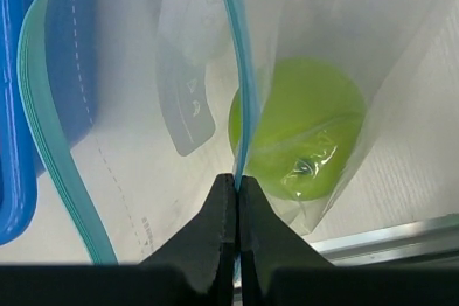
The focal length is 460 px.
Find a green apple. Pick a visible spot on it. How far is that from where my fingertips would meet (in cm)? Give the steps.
Where the fingertips would meet: at (237, 187), depth ≈ 14.9 cm
Green apple: at (310, 127), depth ≈ 23.9 cm
Ahead = object depth - fingertip depth = 23.9 - 14.9 = 9.0 cm
Right of the fingertips ≈ 3.7 cm
Down from the fingertips ≈ -1.9 cm
Distance = sqrt(ahead^2 + right^2 + down^2) = sqrt(9.0^2 + 3.7^2 + (-1.9)^2) = 9.9 cm
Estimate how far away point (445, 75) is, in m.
0.29
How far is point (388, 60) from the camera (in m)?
0.30
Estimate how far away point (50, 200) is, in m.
0.39
